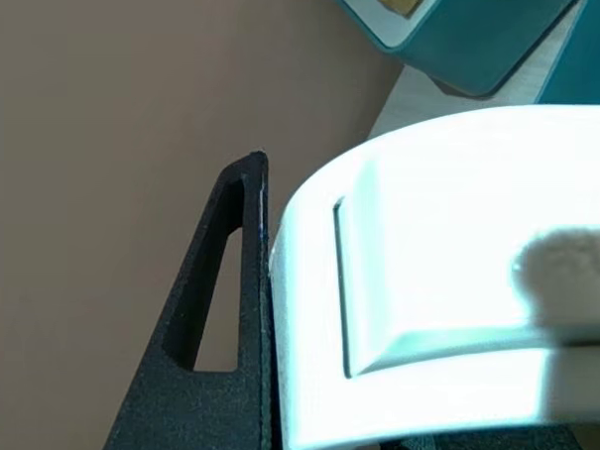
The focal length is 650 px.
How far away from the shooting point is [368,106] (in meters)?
0.504

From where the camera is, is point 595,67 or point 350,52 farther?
point 350,52

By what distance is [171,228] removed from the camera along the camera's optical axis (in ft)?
1.517

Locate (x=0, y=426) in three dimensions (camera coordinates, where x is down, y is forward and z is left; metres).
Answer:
(0.148, 0.459, 0.219)

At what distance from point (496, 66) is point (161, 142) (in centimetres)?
22.1

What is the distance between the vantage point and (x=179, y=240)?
18.50 inches

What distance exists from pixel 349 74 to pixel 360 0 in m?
0.092

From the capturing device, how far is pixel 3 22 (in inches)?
14.18

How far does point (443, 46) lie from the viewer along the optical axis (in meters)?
0.368

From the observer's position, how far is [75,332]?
0.459 m

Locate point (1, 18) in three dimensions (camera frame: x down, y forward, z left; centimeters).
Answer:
(-12.0, 35.9, 17.4)

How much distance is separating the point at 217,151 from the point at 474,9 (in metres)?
0.195

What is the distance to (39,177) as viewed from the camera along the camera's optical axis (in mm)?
405

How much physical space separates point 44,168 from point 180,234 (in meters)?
0.110

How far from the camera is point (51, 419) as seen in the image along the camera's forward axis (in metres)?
0.477

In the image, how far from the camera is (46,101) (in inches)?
15.29

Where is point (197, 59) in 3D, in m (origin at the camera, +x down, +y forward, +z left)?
(-0.111, 0.424, 0.069)

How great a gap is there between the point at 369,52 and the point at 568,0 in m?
0.144

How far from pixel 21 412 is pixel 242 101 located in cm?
27.9
